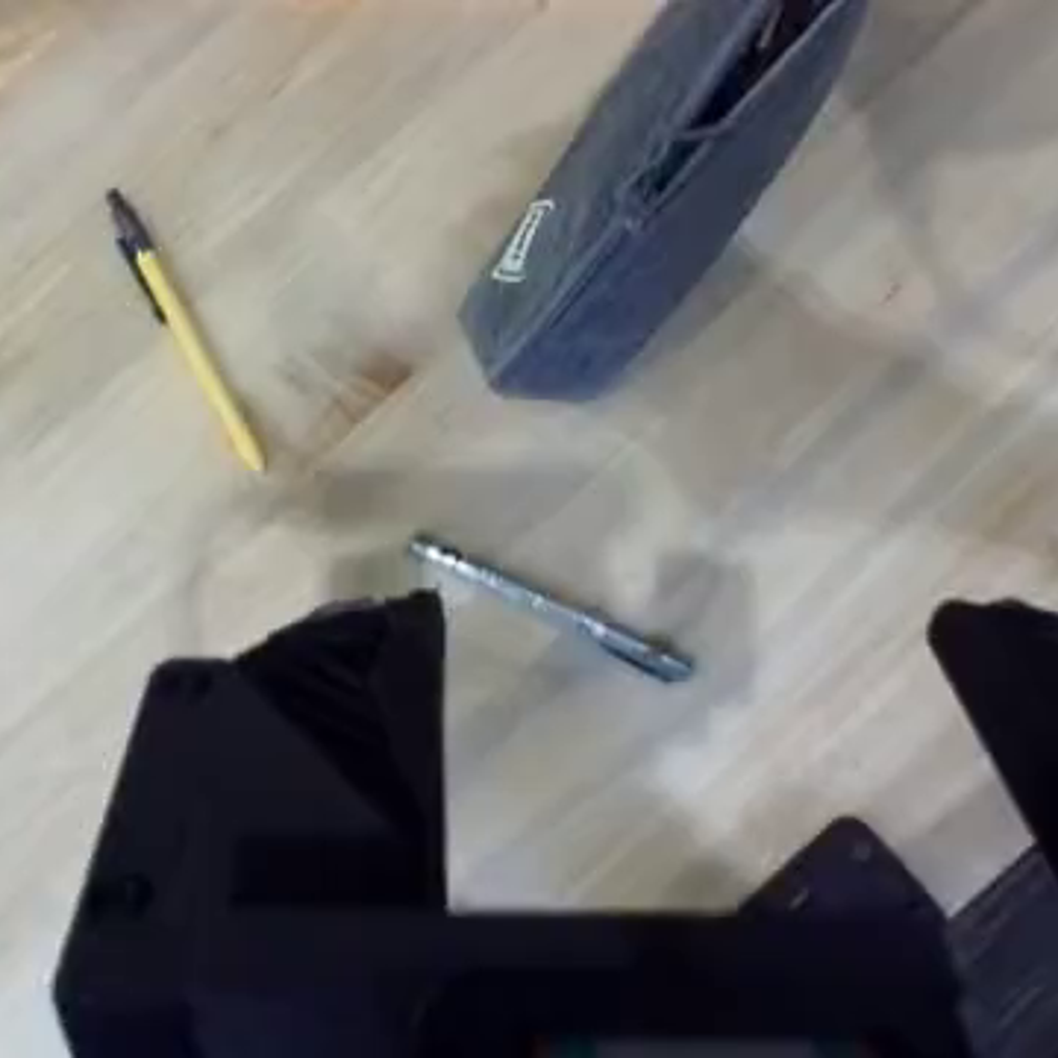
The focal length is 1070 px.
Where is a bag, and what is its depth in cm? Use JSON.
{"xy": [706, 107], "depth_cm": 40.6}
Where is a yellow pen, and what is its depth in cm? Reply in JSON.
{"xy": [133, 233], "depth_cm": 49.0}
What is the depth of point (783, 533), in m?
0.504
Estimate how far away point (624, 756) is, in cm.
50.0
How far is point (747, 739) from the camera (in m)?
0.502
